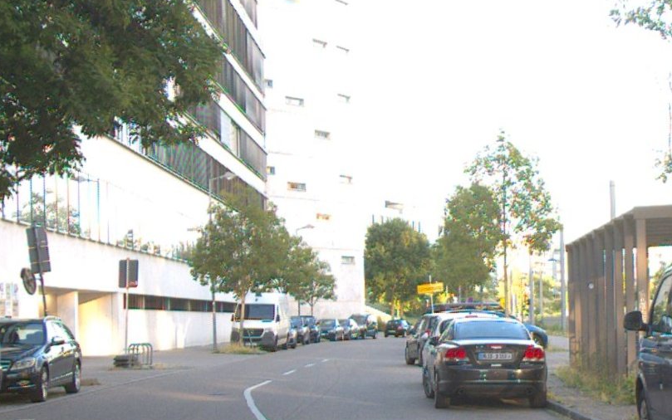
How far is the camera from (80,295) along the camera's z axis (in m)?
52.6

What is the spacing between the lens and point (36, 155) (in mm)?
20128

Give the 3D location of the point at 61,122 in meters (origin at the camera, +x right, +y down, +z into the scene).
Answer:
(-3.96, -1.19, 20.05)

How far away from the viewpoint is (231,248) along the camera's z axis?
5584cm

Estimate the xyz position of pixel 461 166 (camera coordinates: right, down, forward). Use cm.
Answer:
(420, -139, 4470)

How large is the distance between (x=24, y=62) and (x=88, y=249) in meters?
32.0

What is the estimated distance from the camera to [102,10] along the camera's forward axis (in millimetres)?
16149

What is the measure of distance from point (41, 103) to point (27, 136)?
325 centimetres

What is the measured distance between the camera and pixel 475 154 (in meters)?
44.3

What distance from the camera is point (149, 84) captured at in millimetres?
18170

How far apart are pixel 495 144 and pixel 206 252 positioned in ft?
58.5

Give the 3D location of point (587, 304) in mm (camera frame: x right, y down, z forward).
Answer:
(4899, 1740, 25745)

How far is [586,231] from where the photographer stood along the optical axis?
83.3ft

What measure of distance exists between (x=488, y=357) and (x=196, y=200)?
5072 cm

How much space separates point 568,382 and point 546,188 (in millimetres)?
19881

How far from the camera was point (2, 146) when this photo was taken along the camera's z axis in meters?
20.8

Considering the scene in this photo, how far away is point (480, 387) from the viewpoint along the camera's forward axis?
67.4ft
